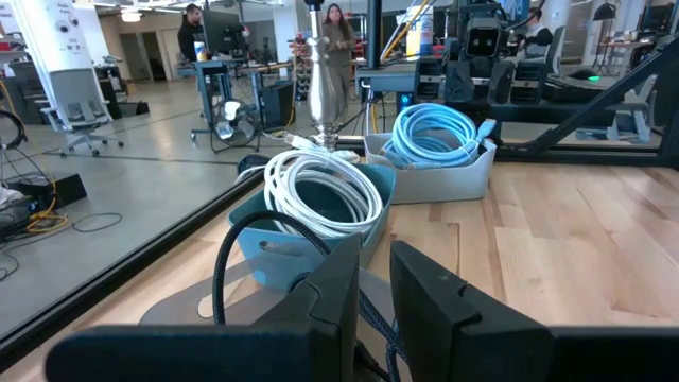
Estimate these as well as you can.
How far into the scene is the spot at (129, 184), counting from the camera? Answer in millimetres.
Roughly 3099 millimetres
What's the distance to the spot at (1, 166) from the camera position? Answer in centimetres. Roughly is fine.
Roughly 311 centimetres
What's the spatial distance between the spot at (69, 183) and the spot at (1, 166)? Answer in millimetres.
Roughly 806 millimetres
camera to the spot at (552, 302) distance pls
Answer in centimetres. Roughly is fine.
Roughly 36 centimetres
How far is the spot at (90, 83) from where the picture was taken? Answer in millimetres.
Roughly 4120 millimetres
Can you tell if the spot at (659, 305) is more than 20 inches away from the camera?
No
